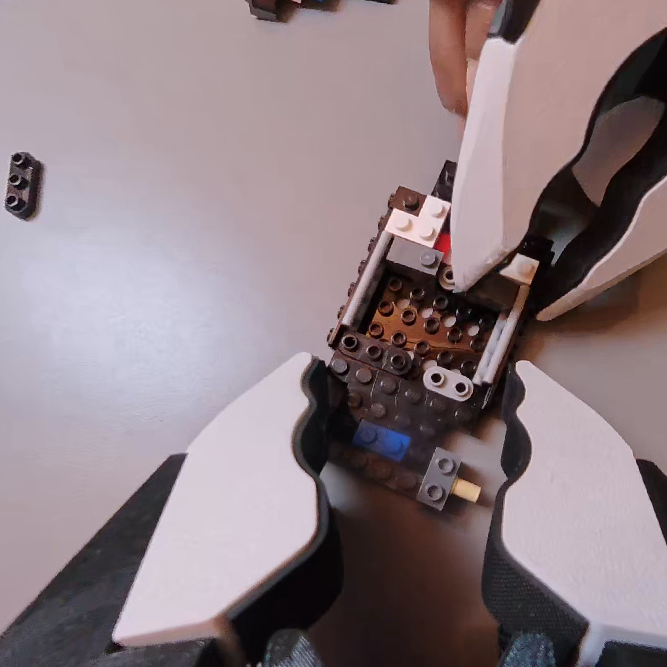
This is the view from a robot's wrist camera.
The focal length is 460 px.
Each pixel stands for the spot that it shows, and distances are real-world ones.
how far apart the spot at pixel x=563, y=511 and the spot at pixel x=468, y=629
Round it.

0.07 m

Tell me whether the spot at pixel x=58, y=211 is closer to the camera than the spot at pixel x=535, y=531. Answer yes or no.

No

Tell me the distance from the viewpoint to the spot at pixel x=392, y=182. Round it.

0.17 m

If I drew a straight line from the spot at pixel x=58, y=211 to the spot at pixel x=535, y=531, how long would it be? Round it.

0.19 m

